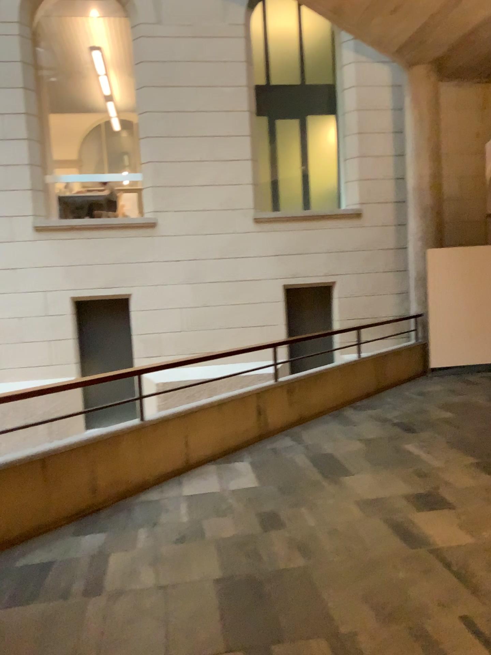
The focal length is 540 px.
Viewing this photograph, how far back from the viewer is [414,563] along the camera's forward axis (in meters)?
2.94

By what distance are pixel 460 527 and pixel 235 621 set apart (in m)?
1.59

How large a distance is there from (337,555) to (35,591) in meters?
1.66

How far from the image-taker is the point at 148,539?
3.41 meters

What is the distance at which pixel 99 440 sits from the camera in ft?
13.3

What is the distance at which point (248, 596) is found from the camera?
8.91ft

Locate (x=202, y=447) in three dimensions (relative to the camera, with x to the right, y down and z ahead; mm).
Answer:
(-399, 1095, 4855)

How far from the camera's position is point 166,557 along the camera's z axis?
316cm

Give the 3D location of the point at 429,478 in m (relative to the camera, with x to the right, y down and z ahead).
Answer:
(1.39, 1.16, 4.11)

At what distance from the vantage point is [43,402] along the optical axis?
3.78 meters

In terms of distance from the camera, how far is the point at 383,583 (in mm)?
2762

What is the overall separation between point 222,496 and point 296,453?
1.10m

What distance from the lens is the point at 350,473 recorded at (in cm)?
433

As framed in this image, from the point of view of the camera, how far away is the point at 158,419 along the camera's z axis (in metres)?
4.57

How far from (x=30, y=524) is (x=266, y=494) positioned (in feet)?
5.40

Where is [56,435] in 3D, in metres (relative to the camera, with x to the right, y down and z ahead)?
(-1.37, 0.79, 3.91)
